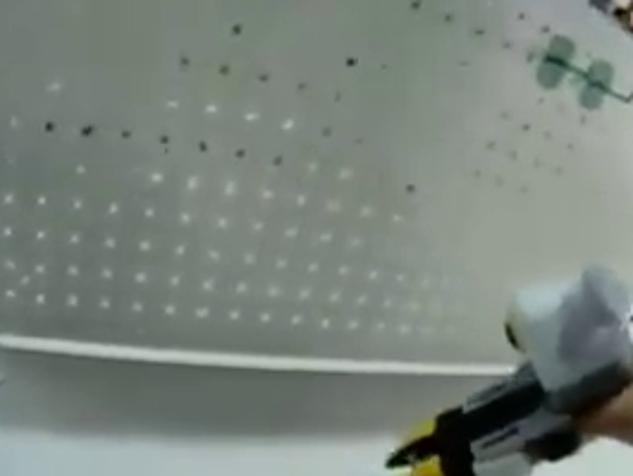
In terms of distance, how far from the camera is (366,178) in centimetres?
36.5

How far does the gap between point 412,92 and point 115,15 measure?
0.20 m

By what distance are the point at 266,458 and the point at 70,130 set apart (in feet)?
0.85

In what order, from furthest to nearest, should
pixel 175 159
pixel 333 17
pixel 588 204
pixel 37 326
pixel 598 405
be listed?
1. pixel 588 204
2. pixel 37 326
3. pixel 175 159
4. pixel 333 17
5. pixel 598 405

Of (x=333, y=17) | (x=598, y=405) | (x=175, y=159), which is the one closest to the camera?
(x=598, y=405)

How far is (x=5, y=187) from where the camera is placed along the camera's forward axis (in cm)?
29.7

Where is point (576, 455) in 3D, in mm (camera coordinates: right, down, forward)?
(255, 213, 421)

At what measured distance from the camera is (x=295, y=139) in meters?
0.34

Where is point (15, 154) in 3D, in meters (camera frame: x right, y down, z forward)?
(-0.199, -0.060, 0.289)

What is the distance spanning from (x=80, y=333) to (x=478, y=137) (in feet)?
1.12

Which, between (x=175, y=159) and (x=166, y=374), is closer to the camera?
(x=175, y=159)

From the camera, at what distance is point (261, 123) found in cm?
32.7

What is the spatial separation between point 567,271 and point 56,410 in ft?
1.57

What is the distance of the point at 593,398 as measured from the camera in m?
0.25

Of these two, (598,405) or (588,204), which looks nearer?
(598,405)

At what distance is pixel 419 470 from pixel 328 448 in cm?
8.7

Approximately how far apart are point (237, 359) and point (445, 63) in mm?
284

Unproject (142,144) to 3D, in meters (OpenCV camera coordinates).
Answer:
(-0.113, -0.062, 0.312)

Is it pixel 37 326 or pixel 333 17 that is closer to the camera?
pixel 333 17

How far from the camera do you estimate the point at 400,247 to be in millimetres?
404

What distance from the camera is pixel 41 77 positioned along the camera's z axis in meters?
0.27

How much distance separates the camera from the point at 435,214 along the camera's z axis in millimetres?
395

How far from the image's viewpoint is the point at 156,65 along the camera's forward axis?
0.951 ft
